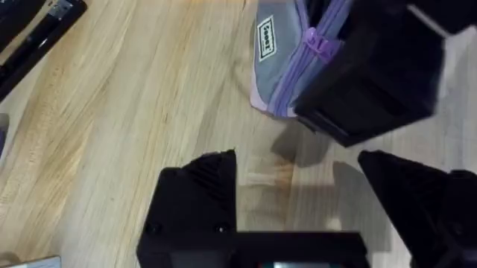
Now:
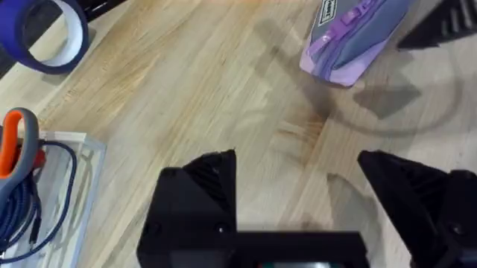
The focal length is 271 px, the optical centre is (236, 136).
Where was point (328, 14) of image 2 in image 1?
[267, 46]
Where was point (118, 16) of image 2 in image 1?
[30, 90]
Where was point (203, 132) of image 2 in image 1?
hidden
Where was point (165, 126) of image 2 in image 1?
[121, 214]
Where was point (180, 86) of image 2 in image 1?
[125, 160]
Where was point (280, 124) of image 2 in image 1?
[247, 178]
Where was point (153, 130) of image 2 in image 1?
[108, 222]
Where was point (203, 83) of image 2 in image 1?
[150, 149]
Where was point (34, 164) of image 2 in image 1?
out of view
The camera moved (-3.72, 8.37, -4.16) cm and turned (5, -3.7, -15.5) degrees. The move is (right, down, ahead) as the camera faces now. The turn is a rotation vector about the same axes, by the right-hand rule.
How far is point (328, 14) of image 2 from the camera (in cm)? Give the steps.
Match in image 1: (267, 46)
Lens distortion: small
Corrected for the turn = (267, 46) rotated by (-5, 3.7, 15.5) degrees = (303, 84)
Shift in y = 84 − 14 = 70 px
Pixels from centre = 84 − 136 = -52 px
Depth = (focal length × move down − pixels from centre × move ahead) / shift = (271 × 8.37 − (-52) × (-4.16)) / 70 = (2268.27 − 216.32) / 70 = 2051.95 / 70 = 29.3 cm
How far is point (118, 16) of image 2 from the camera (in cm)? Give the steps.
Match in image 1: (30, 90)
Lens distortion: small
Corrected for the turn = (30, 90) rotated by (-5, 3.7, 15.5) degrees = (75, 68)
Shift in y = 68 − 16 = 52 px
Pixels from centre = 68 − 136 = -68 px
Depth = (focal length × move down − pixels from centre × move ahead) / shift = (271 × 8.37 − (-68) × (-4.16)) / 52 = (2268.27 − 282.88) / 52 = 1985.39 / 52 = 38.2 cm
